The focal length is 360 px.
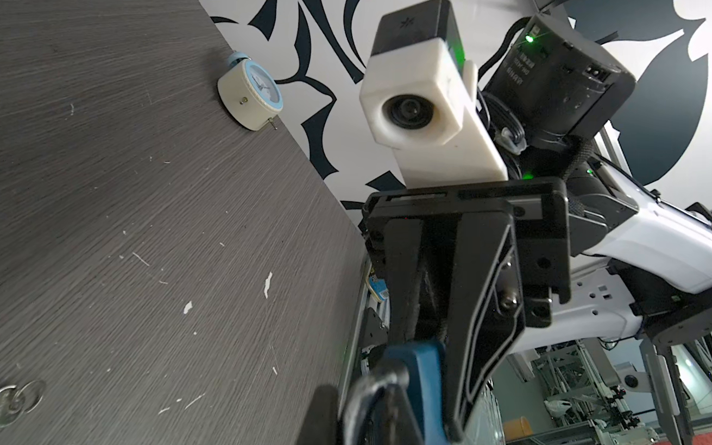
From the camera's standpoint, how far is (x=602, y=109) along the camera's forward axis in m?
0.21

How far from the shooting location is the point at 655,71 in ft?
1.85

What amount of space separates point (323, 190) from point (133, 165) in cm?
35.4

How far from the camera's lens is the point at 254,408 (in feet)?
1.15

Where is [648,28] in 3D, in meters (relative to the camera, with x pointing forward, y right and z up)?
(0.539, 0.445, 0.277)

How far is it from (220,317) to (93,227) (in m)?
0.13

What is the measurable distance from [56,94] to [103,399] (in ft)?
0.78

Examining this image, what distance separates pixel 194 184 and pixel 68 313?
17.7cm

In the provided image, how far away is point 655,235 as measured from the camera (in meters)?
0.30

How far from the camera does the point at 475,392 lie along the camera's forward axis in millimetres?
146

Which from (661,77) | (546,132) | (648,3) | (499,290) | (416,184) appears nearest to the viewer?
(499,290)

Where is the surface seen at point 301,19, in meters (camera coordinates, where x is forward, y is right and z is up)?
(0.609, -0.094, 0.328)

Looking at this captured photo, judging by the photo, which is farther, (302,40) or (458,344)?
(302,40)

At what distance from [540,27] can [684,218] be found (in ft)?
0.77

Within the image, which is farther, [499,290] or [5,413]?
[5,413]

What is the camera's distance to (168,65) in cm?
43.9

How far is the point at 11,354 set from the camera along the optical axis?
0.724ft

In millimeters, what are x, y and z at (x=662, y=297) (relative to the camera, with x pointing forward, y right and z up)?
(370, 306, -69)

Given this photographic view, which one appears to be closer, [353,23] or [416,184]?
[416,184]

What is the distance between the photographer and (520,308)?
0.17 m

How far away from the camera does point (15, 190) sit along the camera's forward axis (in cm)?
25.1

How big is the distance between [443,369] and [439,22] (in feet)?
0.38

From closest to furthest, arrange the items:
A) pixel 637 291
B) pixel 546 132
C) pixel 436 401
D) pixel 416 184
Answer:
pixel 436 401
pixel 416 184
pixel 546 132
pixel 637 291
